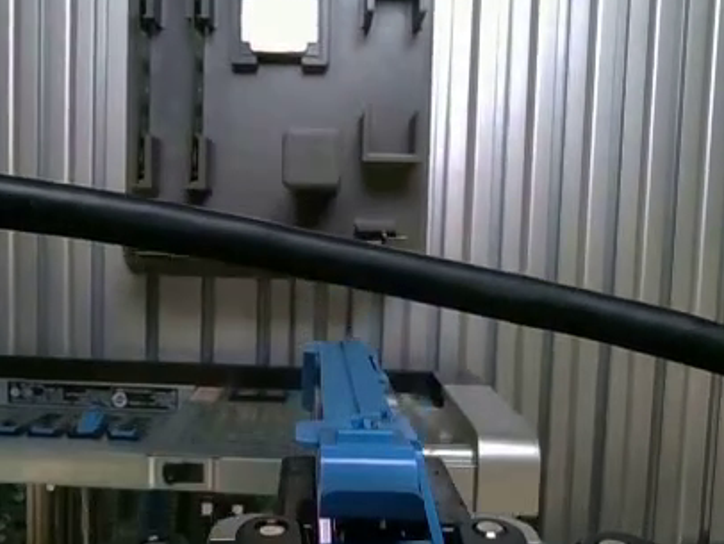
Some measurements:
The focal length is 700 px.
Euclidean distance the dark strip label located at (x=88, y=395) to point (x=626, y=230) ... 15.3 inches
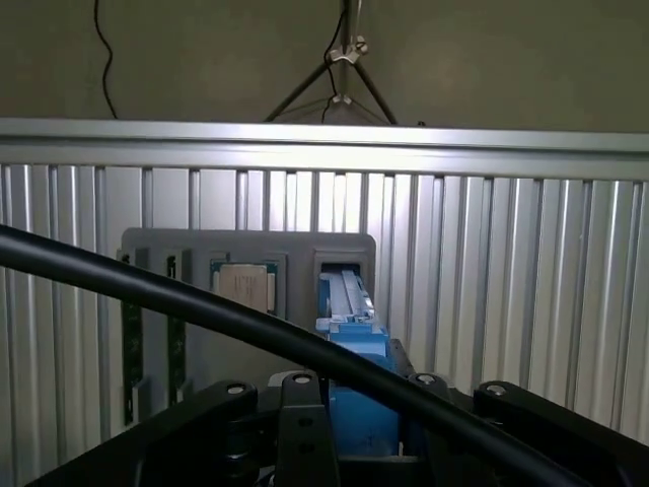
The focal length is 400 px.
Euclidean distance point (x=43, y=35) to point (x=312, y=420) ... 59.1 inches
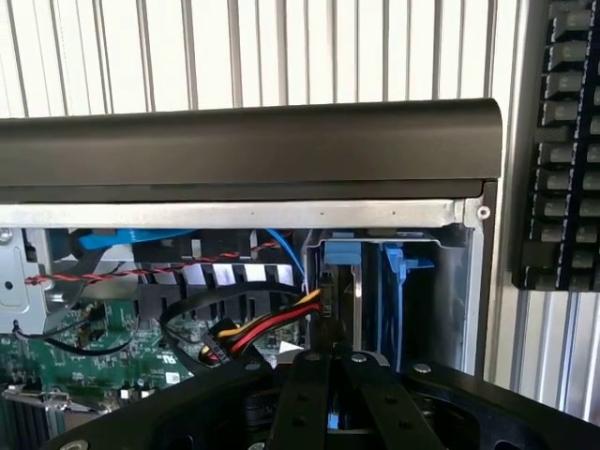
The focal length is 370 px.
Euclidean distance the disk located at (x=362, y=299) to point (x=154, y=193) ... 4.2 inches
